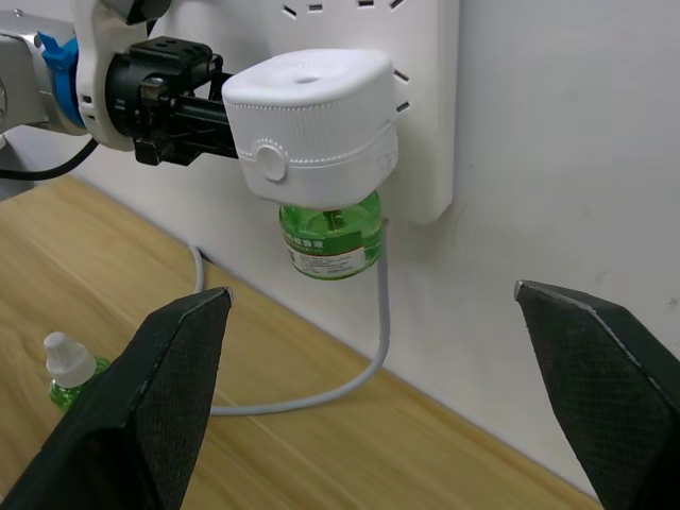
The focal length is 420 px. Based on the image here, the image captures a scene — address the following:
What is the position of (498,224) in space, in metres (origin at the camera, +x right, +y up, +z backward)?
(0.089, 0.015, -0.234)

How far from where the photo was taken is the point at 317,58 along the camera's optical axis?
0.162 meters

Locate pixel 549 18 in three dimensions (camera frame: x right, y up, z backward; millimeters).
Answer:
(89, 99, -174)

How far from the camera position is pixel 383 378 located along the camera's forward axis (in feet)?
1.218

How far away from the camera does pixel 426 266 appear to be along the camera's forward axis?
0.933ft

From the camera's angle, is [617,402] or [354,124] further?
[354,124]

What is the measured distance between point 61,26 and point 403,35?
0.176 metres

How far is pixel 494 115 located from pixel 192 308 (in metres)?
0.181

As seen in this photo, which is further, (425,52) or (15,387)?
(15,387)

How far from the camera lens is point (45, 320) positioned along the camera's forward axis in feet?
1.455

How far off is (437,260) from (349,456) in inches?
6.73

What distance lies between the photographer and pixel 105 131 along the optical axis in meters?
0.209

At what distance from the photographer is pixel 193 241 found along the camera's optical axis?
0.508 m

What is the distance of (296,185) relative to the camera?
147 mm

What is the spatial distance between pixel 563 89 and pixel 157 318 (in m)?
0.191

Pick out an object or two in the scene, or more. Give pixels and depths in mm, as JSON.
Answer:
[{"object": "green translucent liquid bottle", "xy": [330, 237], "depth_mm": 175}]

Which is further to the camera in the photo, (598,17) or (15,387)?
(15,387)

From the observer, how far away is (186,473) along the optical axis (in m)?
0.074
